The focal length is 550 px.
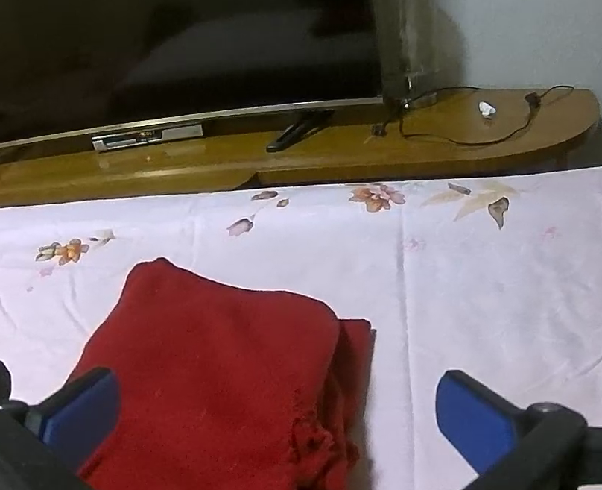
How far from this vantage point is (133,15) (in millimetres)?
1074

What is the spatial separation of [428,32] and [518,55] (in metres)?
0.275

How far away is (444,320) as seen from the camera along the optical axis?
1.591 feet

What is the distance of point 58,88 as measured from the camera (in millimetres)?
1187

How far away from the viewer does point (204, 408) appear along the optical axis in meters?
0.390

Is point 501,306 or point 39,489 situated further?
point 501,306

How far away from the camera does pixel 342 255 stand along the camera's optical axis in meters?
0.599

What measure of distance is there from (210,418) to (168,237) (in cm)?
34.0

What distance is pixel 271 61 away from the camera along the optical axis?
3.600 feet

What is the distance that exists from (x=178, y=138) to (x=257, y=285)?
2.539ft

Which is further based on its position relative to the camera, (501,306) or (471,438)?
(501,306)

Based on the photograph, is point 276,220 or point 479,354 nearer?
point 479,354

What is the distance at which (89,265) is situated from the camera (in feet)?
2.104

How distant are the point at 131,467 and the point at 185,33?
0.957 metres

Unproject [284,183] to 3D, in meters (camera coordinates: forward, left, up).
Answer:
(1.050, 0.030, 0.116)

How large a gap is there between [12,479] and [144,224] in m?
0.672

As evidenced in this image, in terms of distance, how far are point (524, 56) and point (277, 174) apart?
2.354ft

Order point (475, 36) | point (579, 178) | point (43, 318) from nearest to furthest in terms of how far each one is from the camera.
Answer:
point (43, 318)
point (579, 178)
point (475, 36)

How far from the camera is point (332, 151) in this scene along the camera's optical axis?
106.8cm

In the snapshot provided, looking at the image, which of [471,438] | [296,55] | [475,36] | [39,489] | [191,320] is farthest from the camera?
[475,36]

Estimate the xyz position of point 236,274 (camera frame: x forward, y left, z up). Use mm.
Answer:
(592, 69, -31)

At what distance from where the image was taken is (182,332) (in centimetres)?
46.4

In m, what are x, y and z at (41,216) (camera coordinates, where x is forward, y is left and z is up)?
(0.775, 0.392, 0.043)
